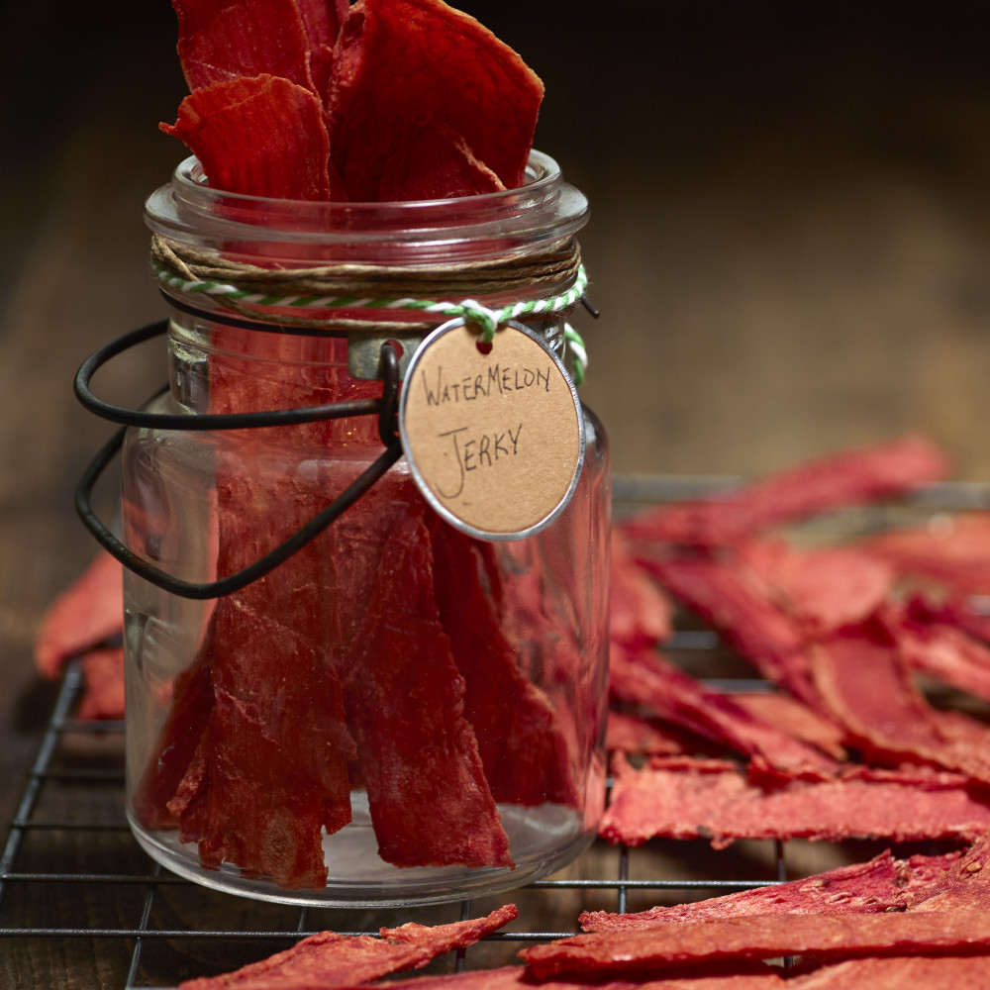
i need the depth for the clear glass jar near column 377, row 610
Depth: 36.6 cm.
how far between the green and white striped twine near column 412, row 303 and the red jerky strip near column 797, row 894
The distance is about 13.0 cm.
Give the depth of the jar neck near column 368, row 226 relative to the camera.
35.2 cm or so.
Depth of the red jerky strip near column 797, row 894 from the viewer?
About 37.9 cm from the camera.
The metal rimmed tag near column 492, row 430 — depth?
Around 36.1 cm.
depth from camera for the dried watermelon slice near column 417, row 723
Close to 36.8 cm.
Checking: how far is point column 570, row 765 from my camera right now?
39.8 cm.
Camera distance of the green and white striped twine?
35.4 cm from the camera.
